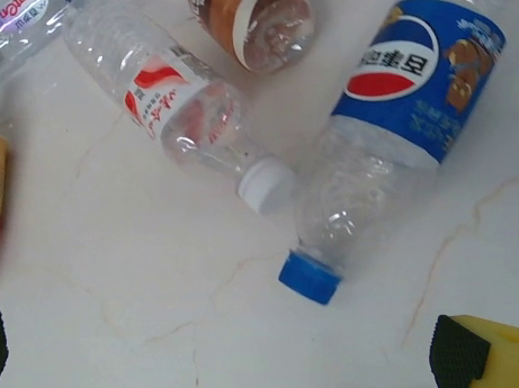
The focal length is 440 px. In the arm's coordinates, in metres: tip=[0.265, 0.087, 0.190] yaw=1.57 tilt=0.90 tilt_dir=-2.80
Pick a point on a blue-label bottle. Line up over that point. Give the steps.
Blue-label bottle: at (412, 101)
Where the gripper would land: (340, 340)
Error right in the image ≈ 0.054 m
Error up in the image ≈ 0.110 m
Image right, in the arm's axes = (cos(yaw), sin(yaw)) = (cos(1.57), sin(1.57)) = (0.001, 1.000)
Image up, in the arm's axes = (-sin(yaw), cos(yaw)) = (-1.000, 0.001)
Move = error right · image right + error up · image up = 0.054 · (0.001, 1.000) + 0.110 · (-1.000, 0.001) = (-0.110, 0.054) m
Target = tip + move = (0.265, 0.087) + (-0.110, 0.054) = (0.155, 0.141) m
Distance to move = √((-0.110)² + 0.054²) = 0.123 m
Lined up to begin with (within 0.02 m)? 0.123 ≥ 0.02, so no
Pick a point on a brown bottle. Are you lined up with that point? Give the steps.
Brown bottle: at (243, 3)
Where the gripper would land: (340, 340)
Error right in the image ≈ -0.030 m
Error up in the image ≈ 0.193 m
Image right, in the arm's axes = (cos(yaw), sin(yaw)) = (cos(1.57), sin(1.57)) = (0.001, 1.000)
Image up, in the arm's axes = (-sin(yaw), cos(yaw)) = (-1.000, 0.001)
Move = error right · image right + error up · image up = -0.030 · (0.001, 1.000) + 0.193 · (-1.000, 0.001) = (-0.193, -0.030) m
Target = tip + move = (0.265, 0.087) + (-0.193, -0.030) = (0.072, 0.057) m
Distance to move = √((-0.193)² + (-0.030)²) = 0.195 m
Lined up (within 0.02 m)? 0.195 ≥ 0.02, so no
